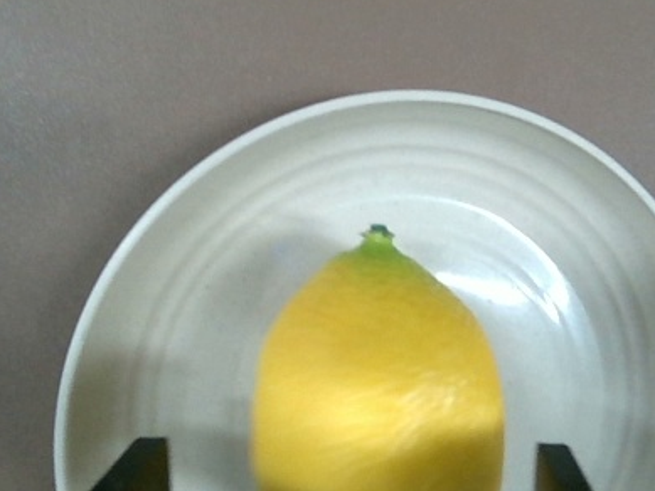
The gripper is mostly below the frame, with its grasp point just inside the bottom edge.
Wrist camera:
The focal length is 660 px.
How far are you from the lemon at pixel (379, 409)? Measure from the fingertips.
23 mm
